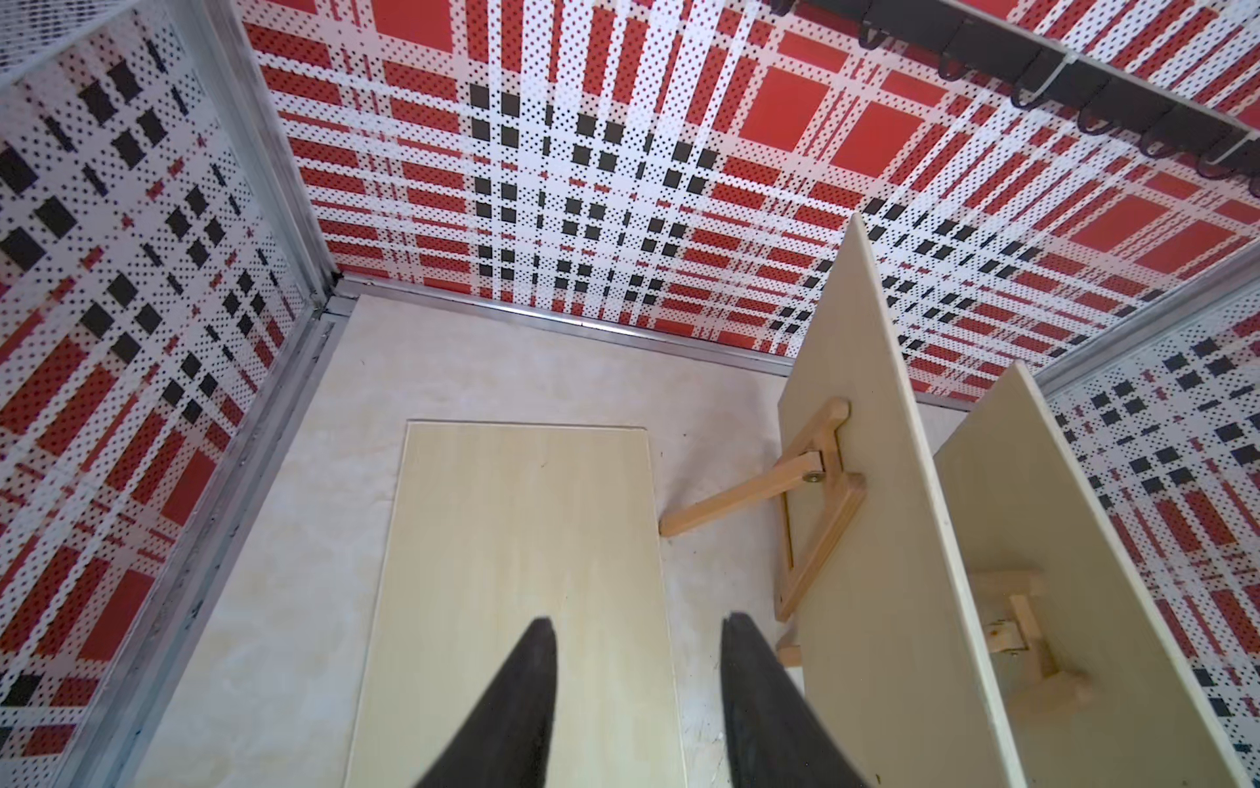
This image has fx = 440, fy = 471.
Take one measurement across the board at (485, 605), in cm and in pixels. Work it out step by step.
Physical size: about 29.6 cm
Edges: (377, 605), (664, 605)
Size in pixels = 664 - 377 = 287 px
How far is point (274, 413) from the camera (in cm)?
52.2
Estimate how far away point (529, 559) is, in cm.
49.0
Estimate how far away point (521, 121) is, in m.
0.47
